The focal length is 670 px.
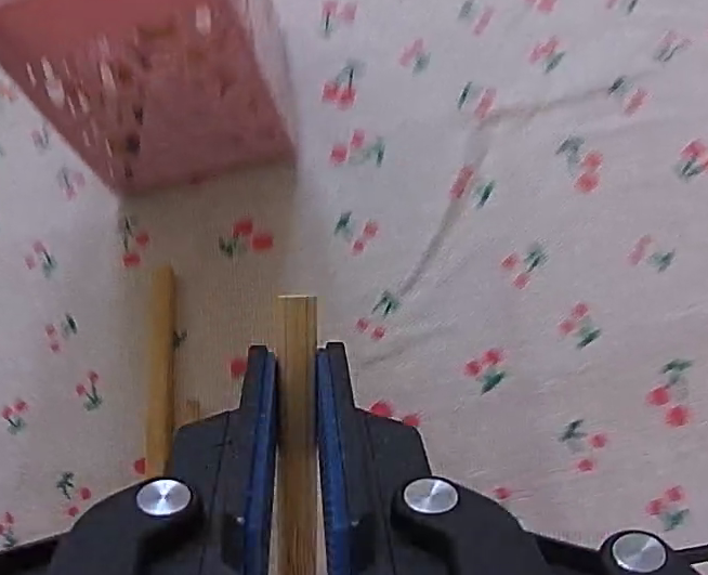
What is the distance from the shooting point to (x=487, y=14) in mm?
235

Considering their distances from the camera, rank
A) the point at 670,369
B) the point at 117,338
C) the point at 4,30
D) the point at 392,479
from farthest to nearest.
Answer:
the point at 117,338
the point at 670,369
the point at 4,30
the point at 392,479

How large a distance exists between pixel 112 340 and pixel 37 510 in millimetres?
63

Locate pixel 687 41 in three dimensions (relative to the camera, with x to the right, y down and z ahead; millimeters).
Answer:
(128, -88, 217)

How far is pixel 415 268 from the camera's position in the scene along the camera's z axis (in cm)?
20.4

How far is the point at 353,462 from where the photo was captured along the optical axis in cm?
8.8

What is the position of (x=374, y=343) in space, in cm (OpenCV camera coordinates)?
(0.6, 1.7, 19.7)

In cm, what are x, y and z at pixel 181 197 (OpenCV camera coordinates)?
(-6.0, -3.1, 22.7)

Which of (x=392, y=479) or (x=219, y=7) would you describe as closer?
(x=392, y=479)

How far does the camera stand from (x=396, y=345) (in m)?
0.196

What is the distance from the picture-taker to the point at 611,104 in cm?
21.3

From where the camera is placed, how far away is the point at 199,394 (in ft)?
0.651

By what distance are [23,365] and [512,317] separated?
16.3cm

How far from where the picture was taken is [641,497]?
168 millimetres

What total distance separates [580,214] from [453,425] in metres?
0.076

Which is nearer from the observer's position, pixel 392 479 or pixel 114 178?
pixel 392 479

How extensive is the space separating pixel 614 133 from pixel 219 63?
131mm

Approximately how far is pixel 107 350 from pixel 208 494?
141 millimetres

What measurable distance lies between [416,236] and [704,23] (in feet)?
0.476

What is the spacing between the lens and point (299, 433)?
0.372ft

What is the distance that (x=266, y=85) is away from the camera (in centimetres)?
19.2

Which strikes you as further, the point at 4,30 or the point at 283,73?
the point at 283,73

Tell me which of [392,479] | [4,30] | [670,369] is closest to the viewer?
[392,479]
